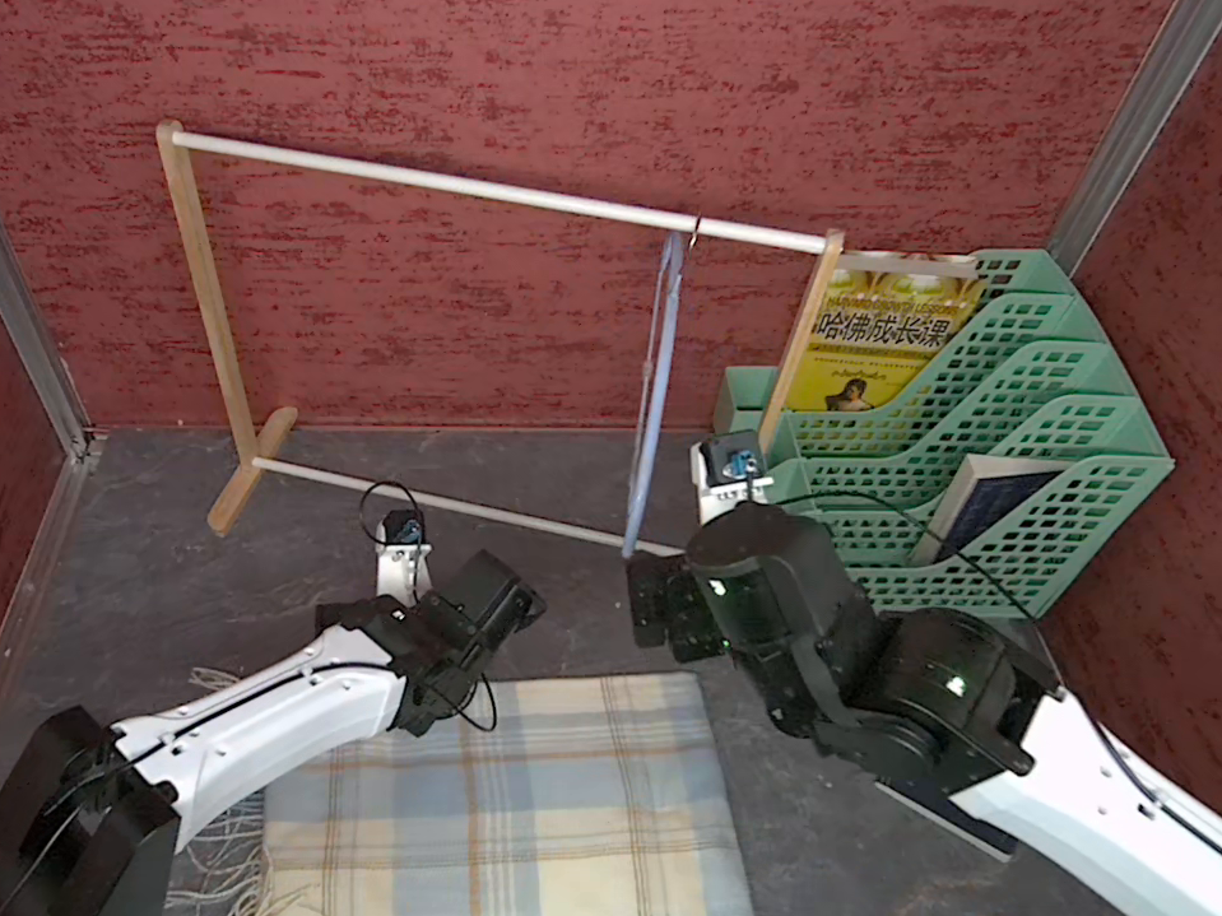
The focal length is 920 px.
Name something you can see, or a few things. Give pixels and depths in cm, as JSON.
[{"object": "yellow book in organizer", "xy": [851, 362], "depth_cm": 111.3}]
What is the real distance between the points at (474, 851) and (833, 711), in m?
0.495
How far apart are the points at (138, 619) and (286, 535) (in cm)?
19.5
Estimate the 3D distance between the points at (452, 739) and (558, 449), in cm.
44.0
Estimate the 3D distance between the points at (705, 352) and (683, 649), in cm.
66.4
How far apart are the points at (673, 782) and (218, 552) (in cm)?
58.5
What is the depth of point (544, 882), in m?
0.848
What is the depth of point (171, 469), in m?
1.195
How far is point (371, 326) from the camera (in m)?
1.136
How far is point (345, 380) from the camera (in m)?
1.214
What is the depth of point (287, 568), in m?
1.098
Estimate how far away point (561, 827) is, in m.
0.878
